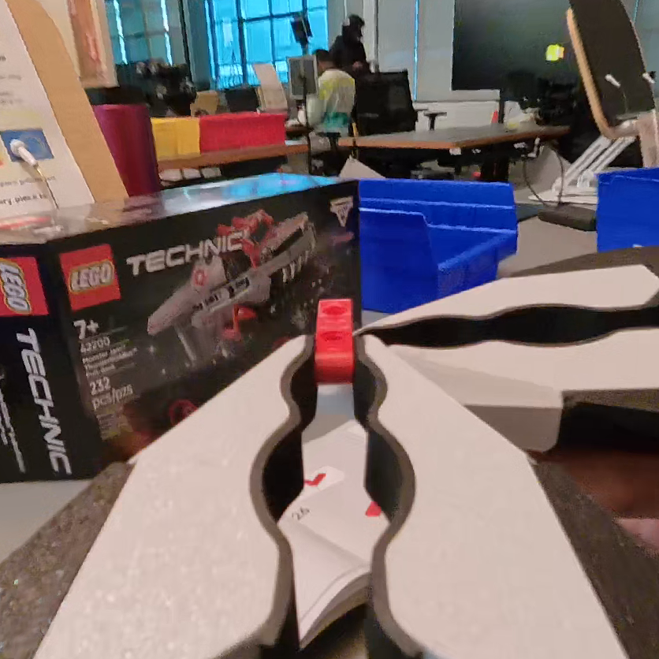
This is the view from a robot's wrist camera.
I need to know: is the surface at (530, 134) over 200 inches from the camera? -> no
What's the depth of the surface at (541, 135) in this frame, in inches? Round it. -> 158 inches
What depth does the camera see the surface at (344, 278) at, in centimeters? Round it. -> 52 centimeters
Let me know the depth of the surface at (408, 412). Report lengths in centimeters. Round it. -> 11 centimeters
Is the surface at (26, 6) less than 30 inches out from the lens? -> yes
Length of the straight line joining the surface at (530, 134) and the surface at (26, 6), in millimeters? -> 3812 millimeters
